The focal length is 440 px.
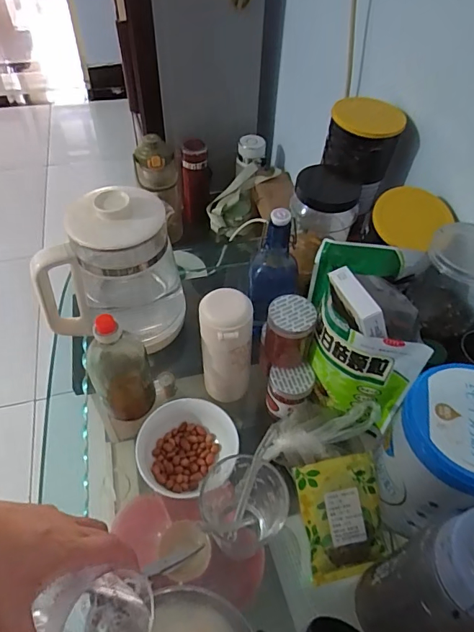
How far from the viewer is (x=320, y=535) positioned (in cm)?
50.5

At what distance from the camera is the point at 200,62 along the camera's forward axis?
3.396ft

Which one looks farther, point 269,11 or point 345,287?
point 269,11

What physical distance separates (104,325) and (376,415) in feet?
1.089

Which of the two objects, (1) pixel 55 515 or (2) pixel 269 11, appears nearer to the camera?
(1) pixel 55 515

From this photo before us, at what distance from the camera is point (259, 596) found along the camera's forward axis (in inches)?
30.05

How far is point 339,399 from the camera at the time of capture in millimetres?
567

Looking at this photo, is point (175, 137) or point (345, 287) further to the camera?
point (175, 137)

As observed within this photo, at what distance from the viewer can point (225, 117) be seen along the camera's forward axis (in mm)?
1128

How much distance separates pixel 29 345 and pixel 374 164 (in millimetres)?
1327

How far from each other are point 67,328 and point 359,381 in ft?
1.386

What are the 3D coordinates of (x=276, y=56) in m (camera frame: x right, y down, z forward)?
(0.093, -0.612, 1.039)

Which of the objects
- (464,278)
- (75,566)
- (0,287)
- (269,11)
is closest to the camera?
(75,566)

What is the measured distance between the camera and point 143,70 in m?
1.052

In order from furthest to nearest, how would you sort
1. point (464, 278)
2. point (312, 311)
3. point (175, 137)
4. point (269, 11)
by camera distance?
point (175, 137)
point (269, 11)
point (312, 311)
point (464, 278)

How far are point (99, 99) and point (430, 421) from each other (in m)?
2.502

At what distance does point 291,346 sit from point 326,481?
0.537 ft

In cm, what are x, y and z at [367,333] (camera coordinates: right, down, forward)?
(13.6, 1.8, 45.7)

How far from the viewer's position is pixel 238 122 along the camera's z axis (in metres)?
1.136

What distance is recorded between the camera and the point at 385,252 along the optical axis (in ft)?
1.653

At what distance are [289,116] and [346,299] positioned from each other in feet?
2.707

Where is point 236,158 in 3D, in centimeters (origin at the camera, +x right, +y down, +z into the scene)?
(-0.1, -42.0, 117.5)

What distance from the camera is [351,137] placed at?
1.981 ft
